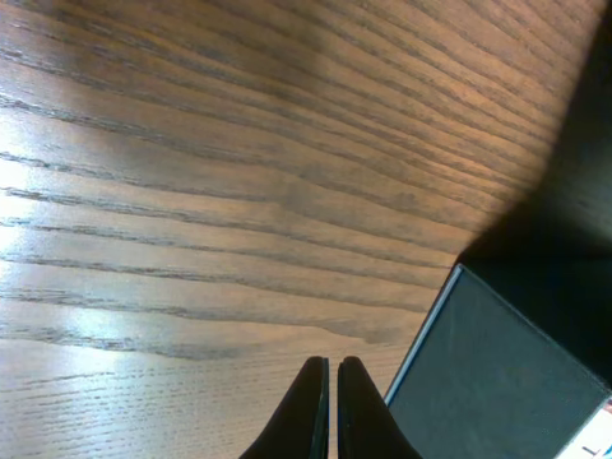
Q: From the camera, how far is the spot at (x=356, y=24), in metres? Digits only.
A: 0.117
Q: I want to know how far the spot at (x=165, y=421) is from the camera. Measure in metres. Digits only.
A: 0.172
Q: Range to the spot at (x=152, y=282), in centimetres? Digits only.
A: 13.4
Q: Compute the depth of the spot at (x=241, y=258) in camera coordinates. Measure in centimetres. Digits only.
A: 14.4
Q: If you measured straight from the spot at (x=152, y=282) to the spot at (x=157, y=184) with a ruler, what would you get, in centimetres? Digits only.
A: 3.4
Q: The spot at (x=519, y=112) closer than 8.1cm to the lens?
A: No
